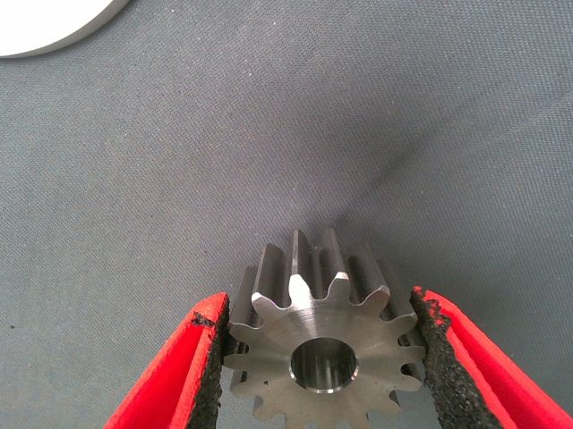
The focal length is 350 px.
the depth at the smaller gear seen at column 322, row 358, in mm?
about 85 mm
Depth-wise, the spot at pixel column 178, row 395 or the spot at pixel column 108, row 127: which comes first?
the spot at pixel column 178, row 395
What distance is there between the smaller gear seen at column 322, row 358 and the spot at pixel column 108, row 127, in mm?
about 98 mm
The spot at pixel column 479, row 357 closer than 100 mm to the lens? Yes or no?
yes
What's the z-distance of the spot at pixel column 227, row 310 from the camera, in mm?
about 84 mm
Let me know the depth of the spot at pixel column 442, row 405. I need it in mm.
about 75 mm
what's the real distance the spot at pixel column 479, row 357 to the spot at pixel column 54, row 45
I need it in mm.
about 138 mm
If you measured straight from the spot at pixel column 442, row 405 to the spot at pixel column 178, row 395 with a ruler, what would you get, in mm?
about 56 mm
